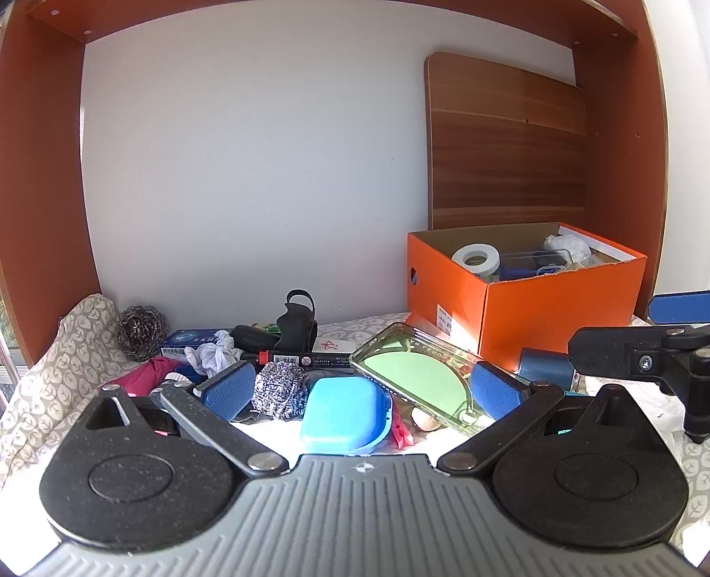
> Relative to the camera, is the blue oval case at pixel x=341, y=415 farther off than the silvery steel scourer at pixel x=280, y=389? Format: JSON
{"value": false}
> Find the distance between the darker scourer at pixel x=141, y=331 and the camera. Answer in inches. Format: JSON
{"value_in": 12.8}
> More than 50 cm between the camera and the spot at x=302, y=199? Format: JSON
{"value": false}
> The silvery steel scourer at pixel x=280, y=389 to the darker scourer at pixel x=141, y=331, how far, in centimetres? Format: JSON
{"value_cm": 22.0}
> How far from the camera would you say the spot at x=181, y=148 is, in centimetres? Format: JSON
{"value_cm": 30.2}
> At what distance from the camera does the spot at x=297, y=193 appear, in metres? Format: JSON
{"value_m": 0.355}
